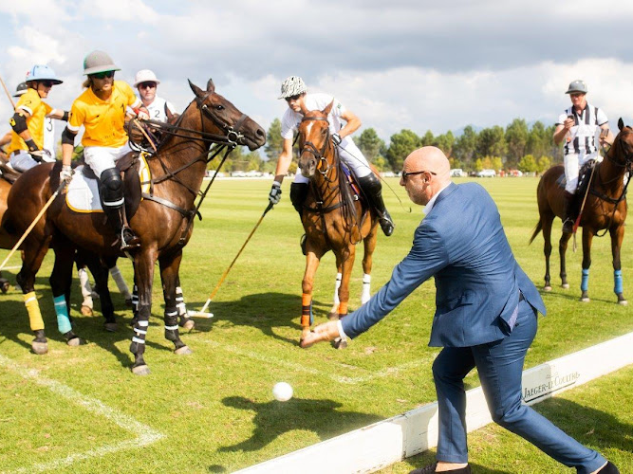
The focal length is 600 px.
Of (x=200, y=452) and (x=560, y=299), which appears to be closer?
(x=200, y=452)

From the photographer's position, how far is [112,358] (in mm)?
7186

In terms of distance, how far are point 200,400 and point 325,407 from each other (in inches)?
48.2

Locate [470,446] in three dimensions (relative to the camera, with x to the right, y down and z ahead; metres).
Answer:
(1.23, 1.68, 4.77)

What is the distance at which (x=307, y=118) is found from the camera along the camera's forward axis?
7.08 m

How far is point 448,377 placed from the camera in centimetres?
425

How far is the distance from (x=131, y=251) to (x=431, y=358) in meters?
3.76

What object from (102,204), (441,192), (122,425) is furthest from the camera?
(102,204)

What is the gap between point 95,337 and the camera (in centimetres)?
818

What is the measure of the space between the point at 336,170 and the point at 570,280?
21.2 feet

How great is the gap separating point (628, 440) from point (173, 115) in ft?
21.7

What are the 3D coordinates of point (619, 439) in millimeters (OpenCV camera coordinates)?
(2479, 1659, 4877)

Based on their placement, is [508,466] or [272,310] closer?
[508,466]

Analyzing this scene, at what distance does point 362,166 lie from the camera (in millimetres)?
8490

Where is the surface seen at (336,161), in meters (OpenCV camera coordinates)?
(0.26, -0.98, 7.72)

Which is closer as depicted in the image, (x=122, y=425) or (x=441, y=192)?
(x=441, y=192)

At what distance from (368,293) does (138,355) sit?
406cm

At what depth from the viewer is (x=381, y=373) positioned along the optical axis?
21.4ft

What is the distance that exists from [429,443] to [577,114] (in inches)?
298

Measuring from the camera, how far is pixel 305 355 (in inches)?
283

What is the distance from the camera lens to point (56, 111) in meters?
9.16

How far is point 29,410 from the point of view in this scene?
563cm

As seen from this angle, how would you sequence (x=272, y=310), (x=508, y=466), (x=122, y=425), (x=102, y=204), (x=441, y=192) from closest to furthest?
(x=441, y=192) → (x=508, y=466) → (x=122, y=425) → (x=102, y=204) → (x=272, y=310)
